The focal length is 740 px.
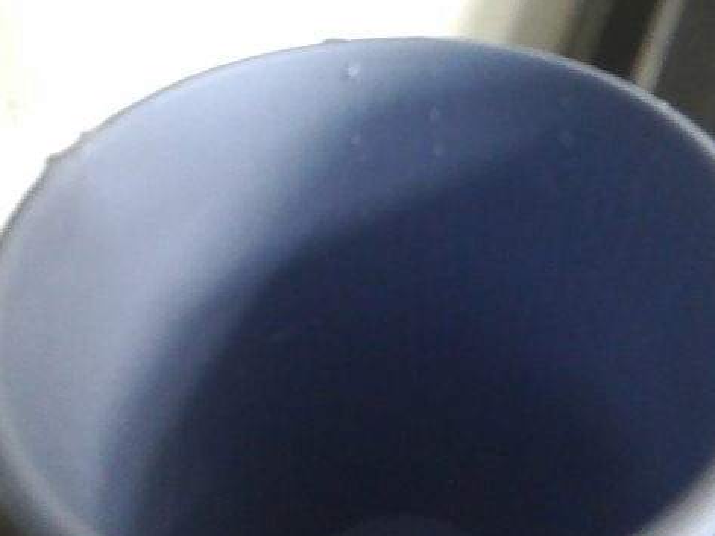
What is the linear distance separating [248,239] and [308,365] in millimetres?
28

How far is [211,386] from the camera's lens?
118 millimetres

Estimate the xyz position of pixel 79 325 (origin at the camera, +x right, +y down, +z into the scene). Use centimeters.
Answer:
(-3.3, 0.7, 9.1)

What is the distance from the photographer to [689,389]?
0.085 m

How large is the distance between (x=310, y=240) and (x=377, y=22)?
0.871 feet

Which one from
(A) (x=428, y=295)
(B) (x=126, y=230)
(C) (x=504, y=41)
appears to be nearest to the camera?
(B) (x=126, y=230)

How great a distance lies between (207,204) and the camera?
10.6 cm

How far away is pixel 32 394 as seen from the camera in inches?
3.11

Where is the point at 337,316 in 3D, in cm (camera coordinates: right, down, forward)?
(-0.3, 0.8, 12.7)

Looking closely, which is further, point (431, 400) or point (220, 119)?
point (431, 400)

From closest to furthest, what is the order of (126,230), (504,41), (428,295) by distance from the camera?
(126,230)
(428,295)
(504,41)

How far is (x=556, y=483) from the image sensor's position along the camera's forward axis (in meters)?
0.123

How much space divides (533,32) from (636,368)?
0.982 ft

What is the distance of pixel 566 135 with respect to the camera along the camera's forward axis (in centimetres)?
10.0

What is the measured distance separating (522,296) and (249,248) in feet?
0.142

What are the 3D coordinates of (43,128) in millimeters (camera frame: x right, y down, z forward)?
(-139, -62, 334)

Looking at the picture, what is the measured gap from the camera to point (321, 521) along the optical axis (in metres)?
0.146

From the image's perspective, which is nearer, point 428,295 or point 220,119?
point 220,119

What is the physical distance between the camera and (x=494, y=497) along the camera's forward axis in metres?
0.139

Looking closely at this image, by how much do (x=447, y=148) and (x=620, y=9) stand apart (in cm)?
23.1

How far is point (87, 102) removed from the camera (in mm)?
338

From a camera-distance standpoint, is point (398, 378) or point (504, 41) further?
point (504, 41)
